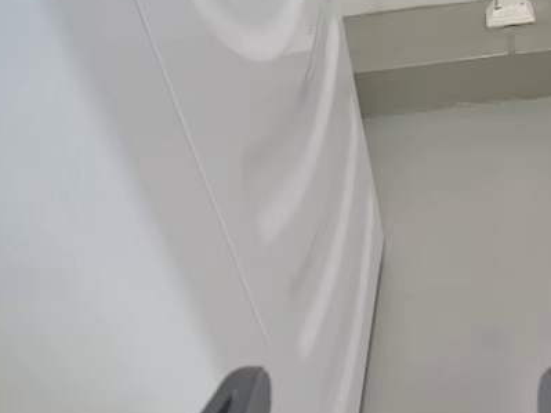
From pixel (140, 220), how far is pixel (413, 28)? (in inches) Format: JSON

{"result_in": 40.4}

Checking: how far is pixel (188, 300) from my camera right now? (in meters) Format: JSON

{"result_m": 0.311}

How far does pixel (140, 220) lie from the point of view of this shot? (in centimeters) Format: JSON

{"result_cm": 28.8}

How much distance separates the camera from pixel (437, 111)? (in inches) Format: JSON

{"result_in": 44.4}

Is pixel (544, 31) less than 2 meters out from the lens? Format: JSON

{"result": true}

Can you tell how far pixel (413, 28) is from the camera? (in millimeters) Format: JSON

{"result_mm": 1221}

